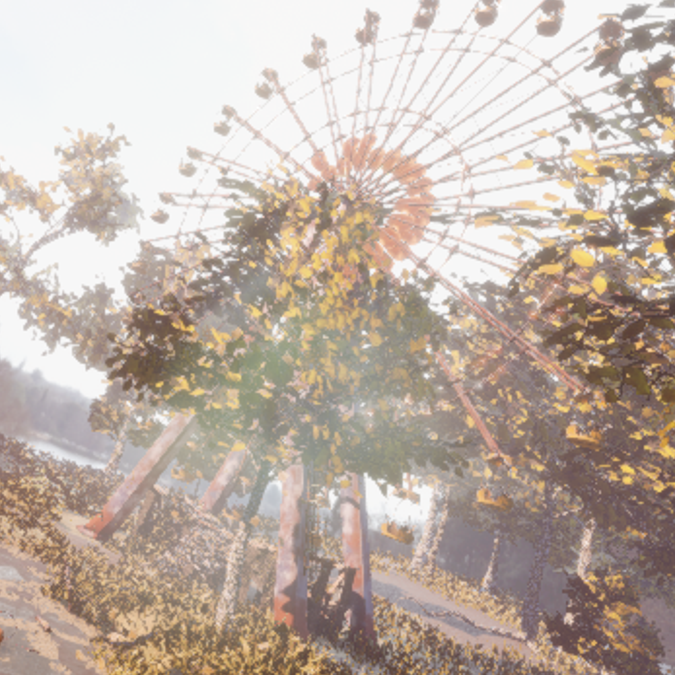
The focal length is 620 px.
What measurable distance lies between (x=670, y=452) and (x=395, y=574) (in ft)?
140

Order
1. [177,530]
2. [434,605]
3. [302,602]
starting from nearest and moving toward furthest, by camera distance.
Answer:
[302,602] → [177,530] → [434,605]

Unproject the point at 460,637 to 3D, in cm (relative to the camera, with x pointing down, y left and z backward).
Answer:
(2327, -904, -5624)

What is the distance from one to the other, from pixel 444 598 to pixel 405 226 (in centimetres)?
4642

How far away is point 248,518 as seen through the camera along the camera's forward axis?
25318 mm

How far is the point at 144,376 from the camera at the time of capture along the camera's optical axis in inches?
948

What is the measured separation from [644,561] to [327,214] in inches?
1544

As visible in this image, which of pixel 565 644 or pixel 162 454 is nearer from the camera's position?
pixel 162 454

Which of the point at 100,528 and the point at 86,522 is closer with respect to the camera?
the point at 100,528

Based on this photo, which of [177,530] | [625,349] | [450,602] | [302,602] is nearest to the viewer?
[625,349]

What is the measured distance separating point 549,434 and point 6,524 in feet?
141

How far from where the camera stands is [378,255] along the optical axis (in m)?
43.2

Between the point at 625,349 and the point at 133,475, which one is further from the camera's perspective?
the point at 133,475

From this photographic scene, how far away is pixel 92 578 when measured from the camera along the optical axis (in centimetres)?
2661

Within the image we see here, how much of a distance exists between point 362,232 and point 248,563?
817 inches

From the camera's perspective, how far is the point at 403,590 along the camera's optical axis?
221ft

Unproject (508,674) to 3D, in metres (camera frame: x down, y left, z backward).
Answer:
(21.32, -10.48, -46.72)

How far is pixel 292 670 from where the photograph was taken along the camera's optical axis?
21.1 metres

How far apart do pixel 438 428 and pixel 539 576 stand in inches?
609

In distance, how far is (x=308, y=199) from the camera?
26.1 meters

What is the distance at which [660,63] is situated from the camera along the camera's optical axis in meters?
26.4

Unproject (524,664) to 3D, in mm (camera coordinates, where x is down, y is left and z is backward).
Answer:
(23252, -12925, -52605)

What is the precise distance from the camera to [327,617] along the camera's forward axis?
128 feet
